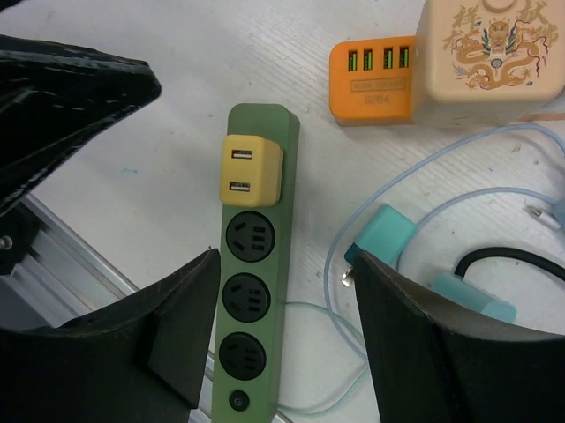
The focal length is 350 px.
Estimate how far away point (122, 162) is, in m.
0.300
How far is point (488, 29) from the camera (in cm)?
14.6
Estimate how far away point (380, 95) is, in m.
0.216
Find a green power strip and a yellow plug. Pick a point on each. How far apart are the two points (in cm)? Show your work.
Green power strip: at (250, 299), depth ~ 24.8 cm
Yellow plug: at (250, 169), depth ~ 19.2 cm
Difference across the image ~ 8.5 cm
Depth difference = 24.8 - 19.2 = 5.6 cm
Distance = sqrt(difference across the image**2 + depth difference**2) = sqrt(8.5**2 + 5.6**2) = 10.2 cm
